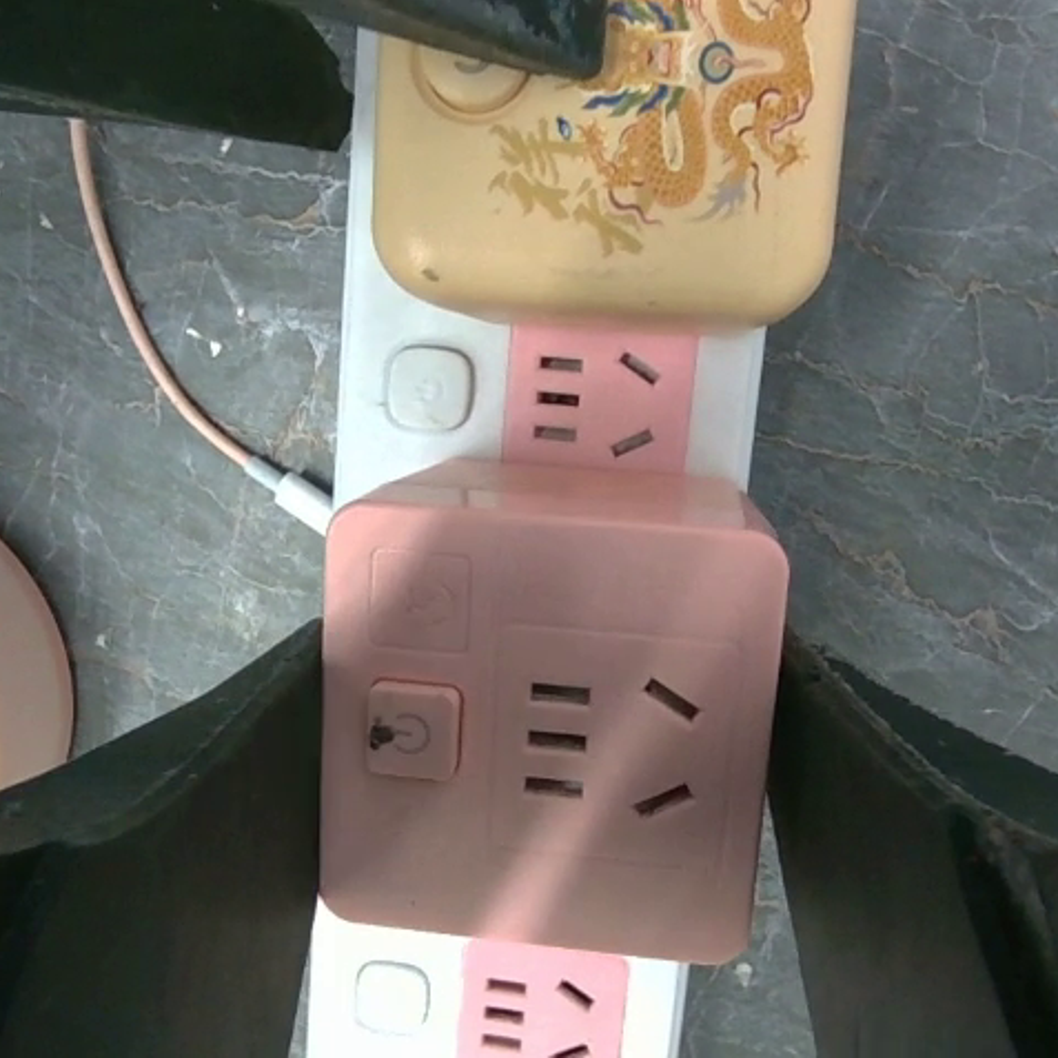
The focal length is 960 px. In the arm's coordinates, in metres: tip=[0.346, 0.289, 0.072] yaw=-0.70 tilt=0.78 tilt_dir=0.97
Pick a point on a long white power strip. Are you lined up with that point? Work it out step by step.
Long white power strip: pixel (424, 358)
Going straight down, the gripper lands at: (550, 636)
Error right in the image ≈ -0.024 m
Error up in the image ≈ 0.044 m
Image right, in the arm's axes = (cos(yaw), sin(yaw)) = (cos(-0.70), sin(-0.70)) = (0.765, -0.644)
Image up, in the arm's axes = (-sin(yaw), cos(yaw)) = (0.644, 0.765)
Move = error right × image right + error up × image up = -0.024 × (0.765, -0.644) + 0.044 × (0.644, 0.765) = (0.010, 0.049) m
New position = tip + move = (0.346, 0.289) + (0.010, 0.049) = (0.356, 0.338) m
Distance to move = √(0.010² + 0.049²) = 0.050 m
Lined up (within 0.02 m)? 0.050 ≥ 0.02, so no
